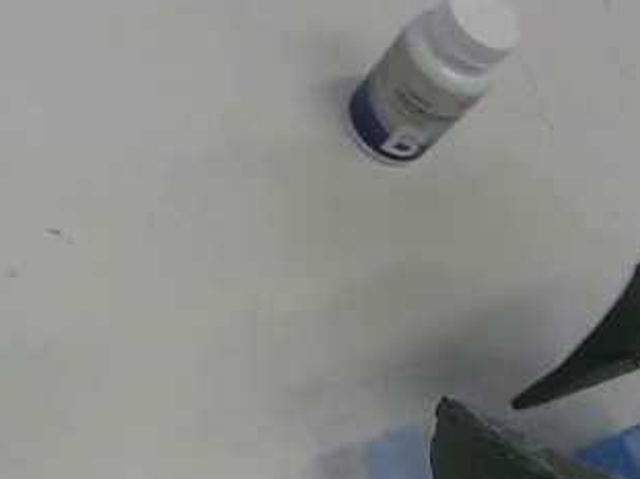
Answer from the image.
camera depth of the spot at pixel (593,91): 56.1 cm
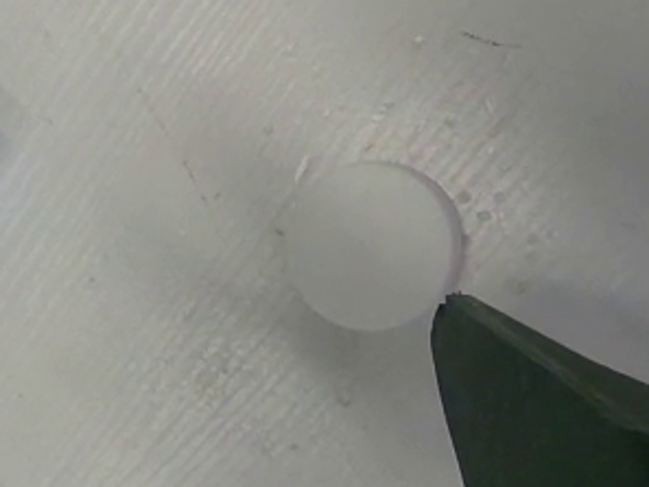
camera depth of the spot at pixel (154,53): 22.2 cm
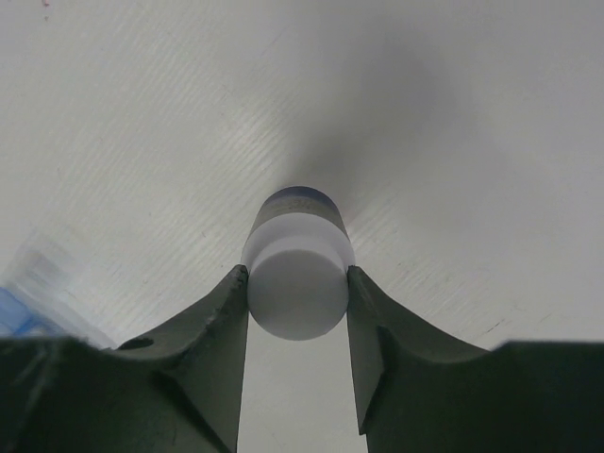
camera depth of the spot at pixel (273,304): 13.7 cm
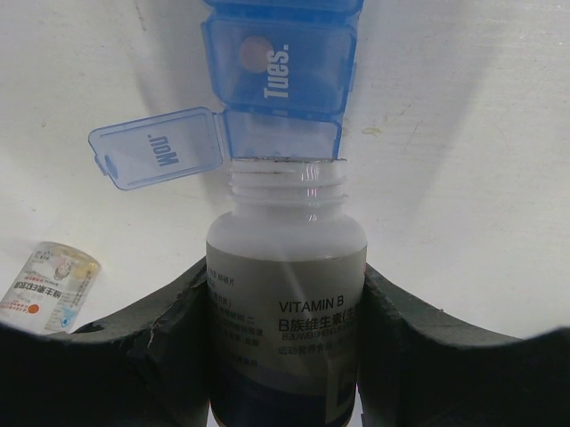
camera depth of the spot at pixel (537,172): 13.7 cm
